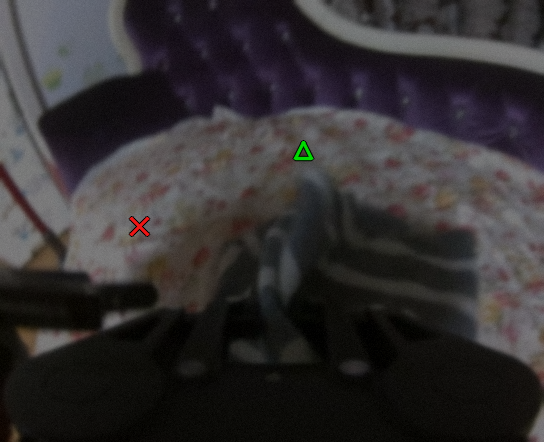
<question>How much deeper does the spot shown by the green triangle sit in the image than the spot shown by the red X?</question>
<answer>around 5.4 centimeters</answer>
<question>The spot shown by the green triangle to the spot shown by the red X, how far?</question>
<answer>around 25.3 centimeters</answer>
